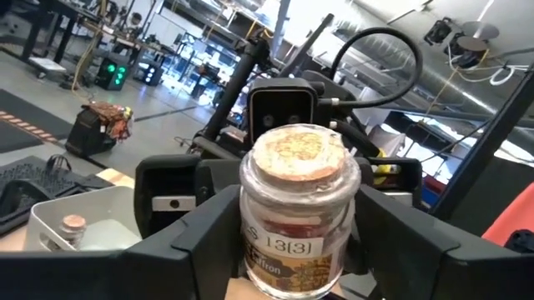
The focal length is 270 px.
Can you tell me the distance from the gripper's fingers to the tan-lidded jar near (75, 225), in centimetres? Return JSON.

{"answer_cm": 44.5}

